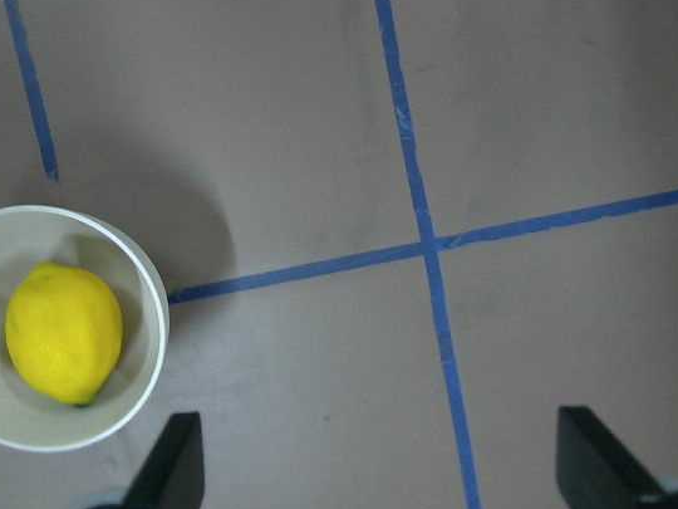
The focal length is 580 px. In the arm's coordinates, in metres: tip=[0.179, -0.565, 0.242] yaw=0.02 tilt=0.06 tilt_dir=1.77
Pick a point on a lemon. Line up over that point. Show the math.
Lemon: at (64, 332)
Where the gripper would land: (355, 276)
Offset right in the picture ≈ -0.179 m
Offset up in the picture ≈ -0.021 m
Picture right, in the arm's axes = (cos(yaw), sin(yaw)) = (cos(0.02), sin(0.02)) = (1.000, 0.020)
Picture up, in the arm's axes = (-sin(yaw), cos(yaw)) = (-0.020, 1.000)
Move = offset right × picture right + offset up × picture up = -0.179 × (1.000, 0.020) + (-0.021) × (-0.020, 1.000) = (-0.179, -0.025) m
Goal = tip + move = (0.179, -0.565) + (-0.179, -0.025) = (0.000, -0.590) m
Length of the move = √((-0.179)² + (-0.025)²) = 0.181 m
Lined up to begin with (within 0.02 m)? 0.181 ≥ 0.02, so no
